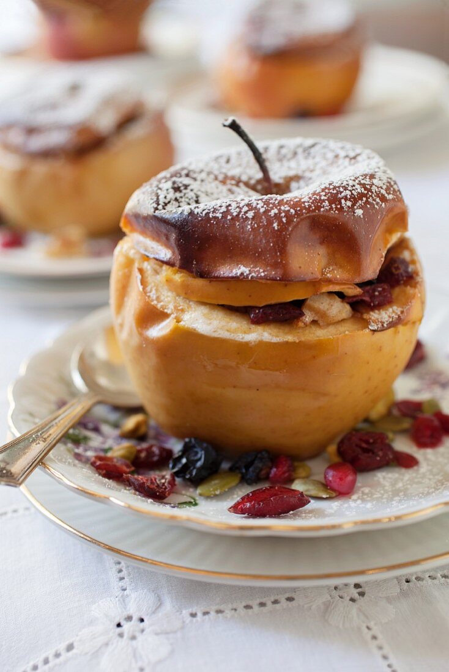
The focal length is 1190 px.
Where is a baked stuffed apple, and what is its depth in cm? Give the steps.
Location: (267, 294)
Edge pixels: (165, 429), (375, 154)
Size in pixels = √((375 − 165)² + (429 − 154)²) = 346 px
Physical size ≈ 8.3 cm
Depth = focal length × physical size / size in pixels = 1190 × 8.3 / 346 = 28.5 cm
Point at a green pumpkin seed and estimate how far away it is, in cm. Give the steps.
Location: (218, 483)
Edge pixels: (197, 492), (240, 475)
Size in pixels = √((240 − 197)² + (492 − 475)²) = 46 px
Physical size ≈ 1.1 cm
Depth = focal length × physical size / size in pixels = 1190 × 1.1 / 46 = 28.5 cm
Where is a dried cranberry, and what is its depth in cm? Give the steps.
Location: (269, 502)
Edge pixels: (229, 507), (307, 497)
Size in pixels = √((307 − 229)² + (507 − 497)²) = 79 px
Physical size ≈ 1.8 cm
Depth = focal length × physical size / size in pixels = 1190 × 1.8 / 79 = 27.1 cm
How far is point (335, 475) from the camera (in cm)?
28.2
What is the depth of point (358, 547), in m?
0.26
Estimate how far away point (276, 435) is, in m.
0.29
